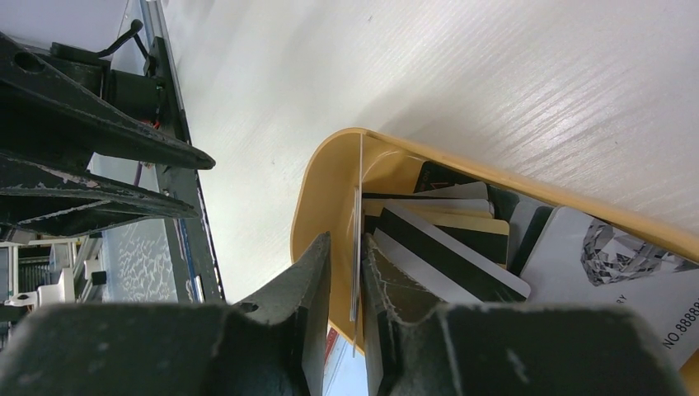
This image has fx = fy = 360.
To centre the card at (590, 266) by extending the frame, which side should I extend, left or right?
1: right
2: left
1
To get the card at (590, 266) out of the picture by the shortest sideways route, do I slide it right or left?
1: left
2: right
2
